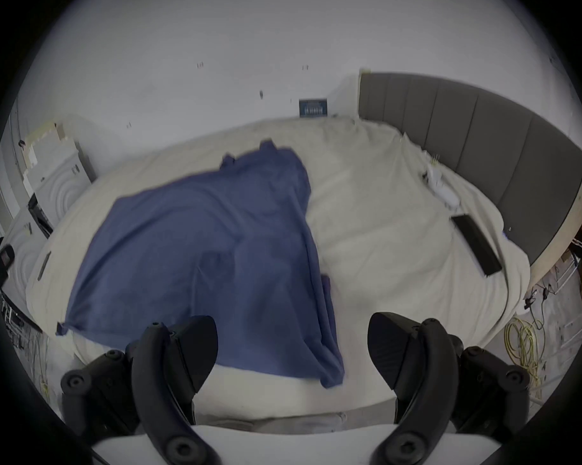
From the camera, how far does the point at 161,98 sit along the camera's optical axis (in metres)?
0.742

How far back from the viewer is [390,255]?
24.6 cm

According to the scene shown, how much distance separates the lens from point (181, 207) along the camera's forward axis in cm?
36.6

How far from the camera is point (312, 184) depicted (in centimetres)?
38.0

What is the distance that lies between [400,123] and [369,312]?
28.41 inches

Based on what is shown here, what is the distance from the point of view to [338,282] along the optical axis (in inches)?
9.01

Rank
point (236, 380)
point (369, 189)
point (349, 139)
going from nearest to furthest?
point (236, 380) → point (369, 189) → point (349, 139)

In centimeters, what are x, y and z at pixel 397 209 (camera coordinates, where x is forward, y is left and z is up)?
(30.9, -20.5, 4.5)

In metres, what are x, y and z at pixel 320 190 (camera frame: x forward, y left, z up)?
(0.365, -0.060, 0.087)

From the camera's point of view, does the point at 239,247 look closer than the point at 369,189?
Yes

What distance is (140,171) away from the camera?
0.622 m

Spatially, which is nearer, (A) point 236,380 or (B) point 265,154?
(A) point 236,380

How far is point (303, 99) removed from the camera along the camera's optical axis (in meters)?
0.915

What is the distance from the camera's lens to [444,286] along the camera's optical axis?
0.642 feet

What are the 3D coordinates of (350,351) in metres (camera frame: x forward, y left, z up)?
(0.169, -0.067, -0.134)

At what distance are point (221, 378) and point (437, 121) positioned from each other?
2.493 feet

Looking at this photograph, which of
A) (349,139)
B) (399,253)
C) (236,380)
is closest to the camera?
(236,380)

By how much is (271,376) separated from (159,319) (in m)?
0.174

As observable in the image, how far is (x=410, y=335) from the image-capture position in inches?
2.37

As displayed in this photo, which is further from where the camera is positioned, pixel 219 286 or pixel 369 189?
pixel 369 189

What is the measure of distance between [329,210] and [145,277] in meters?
0.359

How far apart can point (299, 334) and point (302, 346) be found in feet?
0.045

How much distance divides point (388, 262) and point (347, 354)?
143 mm
